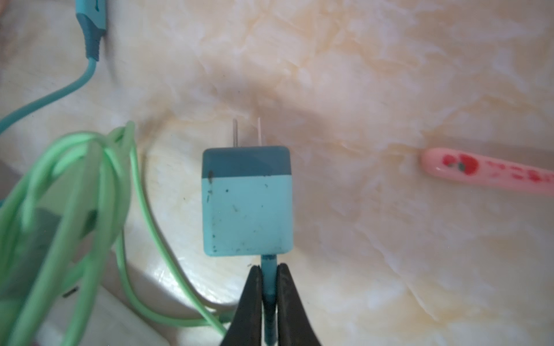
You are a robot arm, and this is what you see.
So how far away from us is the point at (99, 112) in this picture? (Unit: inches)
It's about 4.8 inches away.
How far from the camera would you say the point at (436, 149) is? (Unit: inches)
4.3 inches.
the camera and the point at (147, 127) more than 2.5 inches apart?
yes
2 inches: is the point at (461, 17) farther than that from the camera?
yes
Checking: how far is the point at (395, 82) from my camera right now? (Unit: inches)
Roughly 4.6 inches from the viewpoint.
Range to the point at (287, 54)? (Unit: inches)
Depth: 4.7 inches.
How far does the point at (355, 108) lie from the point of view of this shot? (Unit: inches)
The camera is 4.6 inches from the point at (355, 108).
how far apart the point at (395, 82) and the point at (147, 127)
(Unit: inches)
The distance is about 6.1 inches.
